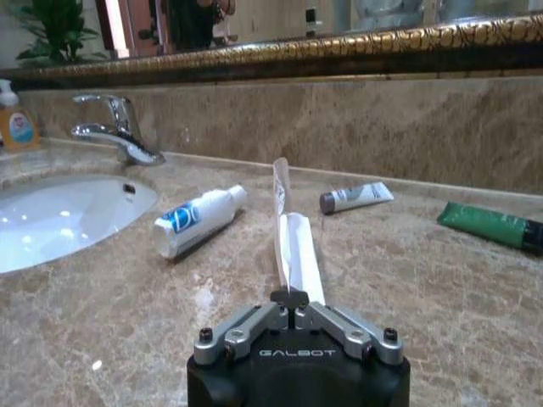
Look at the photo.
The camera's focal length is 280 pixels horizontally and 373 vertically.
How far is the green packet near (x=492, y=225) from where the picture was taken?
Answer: 31.0 cm.
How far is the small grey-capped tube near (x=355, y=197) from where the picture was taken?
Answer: 39.4 cm.
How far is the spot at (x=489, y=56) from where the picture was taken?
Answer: 37.6 cm.
